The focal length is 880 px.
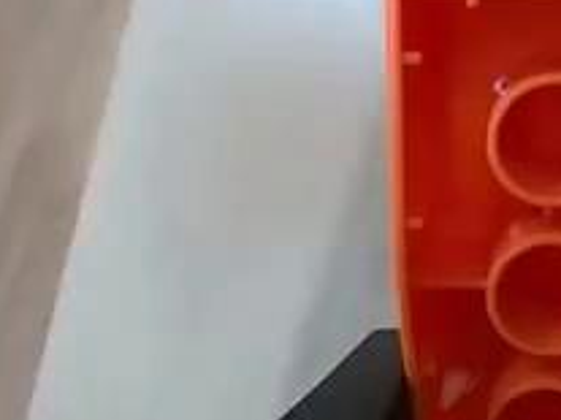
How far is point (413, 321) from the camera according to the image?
0.09 m

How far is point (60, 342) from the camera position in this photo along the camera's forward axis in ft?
0.57

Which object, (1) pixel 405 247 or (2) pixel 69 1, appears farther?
(2) pixel 69 1

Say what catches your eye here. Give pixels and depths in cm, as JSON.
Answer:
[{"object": "orange brick", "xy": [559, 269], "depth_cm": 8.9}]

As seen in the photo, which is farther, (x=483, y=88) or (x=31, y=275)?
(x=31, y=275)

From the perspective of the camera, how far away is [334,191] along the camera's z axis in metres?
0.15

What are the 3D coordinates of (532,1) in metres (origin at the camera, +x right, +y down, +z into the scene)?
(0.025, -0.020, 0.083)

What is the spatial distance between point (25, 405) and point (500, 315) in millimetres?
120

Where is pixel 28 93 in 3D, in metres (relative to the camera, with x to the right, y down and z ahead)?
(-0.041, -0.019, 0.158)

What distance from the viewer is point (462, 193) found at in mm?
90

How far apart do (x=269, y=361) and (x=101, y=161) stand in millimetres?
46

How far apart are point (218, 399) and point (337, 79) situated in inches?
2.56

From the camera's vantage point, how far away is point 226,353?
16.6cm

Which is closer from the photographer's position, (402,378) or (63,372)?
(402,378)

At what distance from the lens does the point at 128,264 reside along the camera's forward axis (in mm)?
164

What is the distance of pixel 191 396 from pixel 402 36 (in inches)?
4.08

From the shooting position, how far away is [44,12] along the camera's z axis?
0.500 feet

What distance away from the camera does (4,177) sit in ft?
0.54
